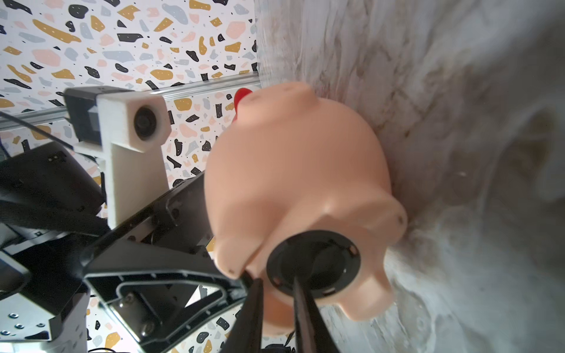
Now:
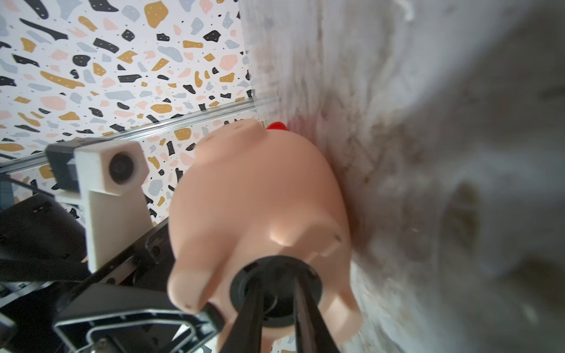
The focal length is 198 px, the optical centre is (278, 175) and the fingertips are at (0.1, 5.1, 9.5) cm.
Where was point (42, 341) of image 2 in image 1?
[54, 289]
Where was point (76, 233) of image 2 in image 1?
[90, 188]
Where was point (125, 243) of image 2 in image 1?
[142, 203]
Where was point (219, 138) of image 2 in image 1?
[268, 98]
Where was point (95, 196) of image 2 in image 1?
[117, 149]
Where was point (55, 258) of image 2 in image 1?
[72, 210]
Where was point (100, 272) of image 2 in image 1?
[120, 229]
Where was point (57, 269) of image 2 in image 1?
[77, 221]
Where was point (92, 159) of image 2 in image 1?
[117, 109]
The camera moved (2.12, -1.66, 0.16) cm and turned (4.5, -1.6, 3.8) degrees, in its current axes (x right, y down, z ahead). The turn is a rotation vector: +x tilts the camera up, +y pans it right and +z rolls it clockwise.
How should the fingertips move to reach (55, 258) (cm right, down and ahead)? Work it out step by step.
In image 1: (72, 210)
Lens distortion: small
Without the rotation = (72, 210) rotated by (-4.5, 1.6, -3.8) degrees = (83, 238)
Parallax in x = 83 − 55 = 28 px
Pixels from centre = 83 − 278 = -195 px
Depth = (focal length × move right − pixels from centre × move ahead) / parallax = (198 × 2.12 − (-195) × 0.16) / 28 = (419.76 − (-31.2)) / 28 = 450.96 / 28 = 16.1 cm
Right of the camera ≈ -18.1 cm
Down from the camera ≈ 6.3 cm
From the fingertips = (right, down, depth) − fingertips = (-18.1, 6.3, 16.1) − (0.1, 5.1, 9.5) = (-18.2, 1.2, 6.6) cm
Between the fingers? no
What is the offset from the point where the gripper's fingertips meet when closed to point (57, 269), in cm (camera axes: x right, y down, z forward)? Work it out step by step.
In image 1: (77, 221)
Lens distortion: small
Without the rotation = (77, 221) rotated by (-4.5, 1.6, -3.8) degrees = (87, 249)
Parallax in x = 87 − 57 = 30 px
Pixels from centre = 87 − 278 = -191 px
Depth = (focal length × move right − pixels from centre × move ahead) / parallax = (198 × 2.12 − (-191) × 0.16) / 30 = (419.76 − (-30.56)) / 30 = 450.32 / 30 = 15.0 cm
Right of the camera ≈ -16.8 cm
Down from the camera ≈ 6.7 cm
From the fingertips = (right, down, depth) − fingertips = (-16.8, 6.7, 15.0) − (0.1, 5.1, 9.5) = (-16.9, 1.6, 5.5) cm
Between the fingers? no
